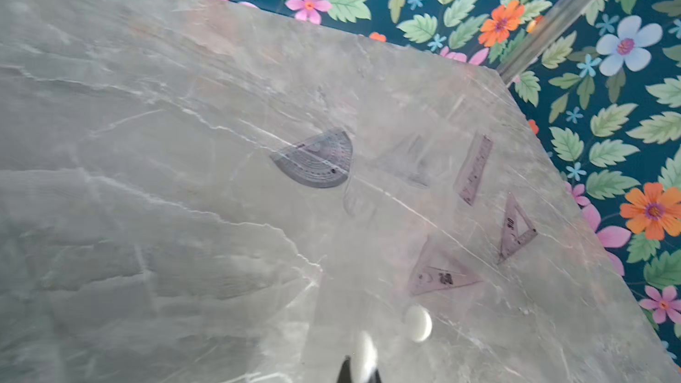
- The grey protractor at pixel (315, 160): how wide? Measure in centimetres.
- 5.5 cm
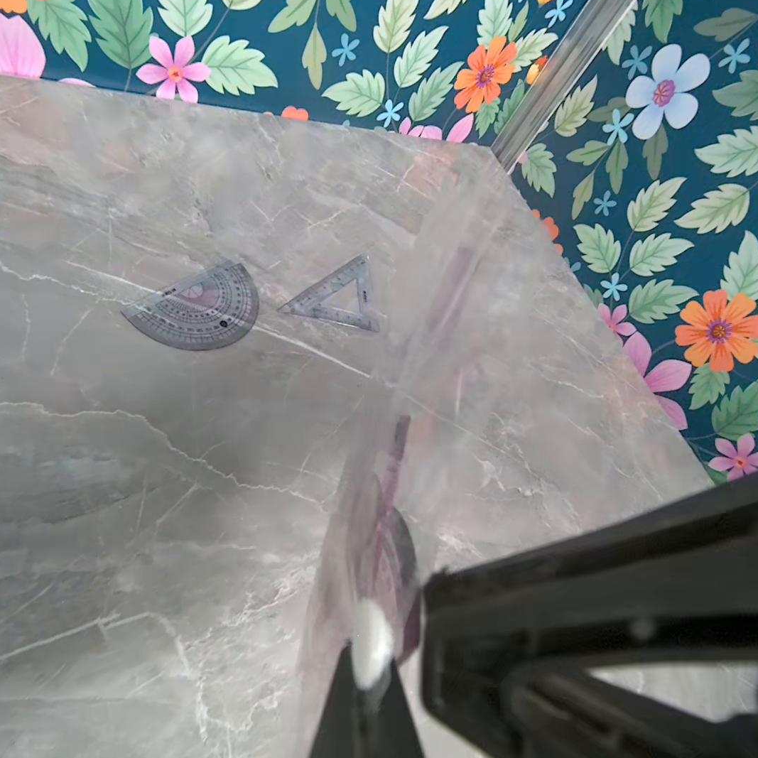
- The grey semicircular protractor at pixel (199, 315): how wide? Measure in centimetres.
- 5.5 cm
